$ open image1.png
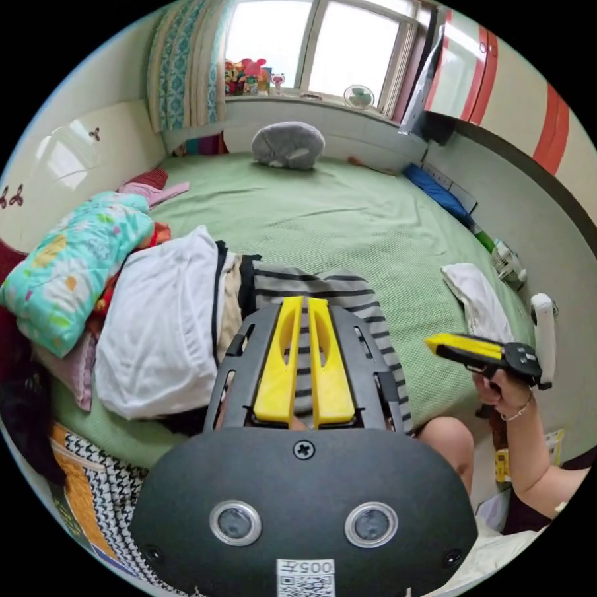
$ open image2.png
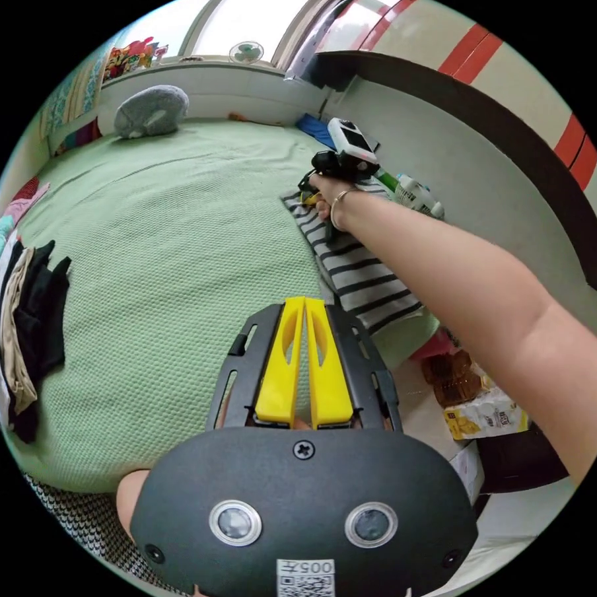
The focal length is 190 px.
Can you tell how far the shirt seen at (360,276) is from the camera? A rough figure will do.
~12 in
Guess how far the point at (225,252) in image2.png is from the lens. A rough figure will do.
~12 in
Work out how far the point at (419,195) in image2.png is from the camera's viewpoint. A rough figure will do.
~25 in
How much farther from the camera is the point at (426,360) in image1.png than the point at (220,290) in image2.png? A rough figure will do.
4 in
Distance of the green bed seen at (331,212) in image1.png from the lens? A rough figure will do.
~26 in
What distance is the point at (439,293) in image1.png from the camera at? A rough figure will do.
~19 in
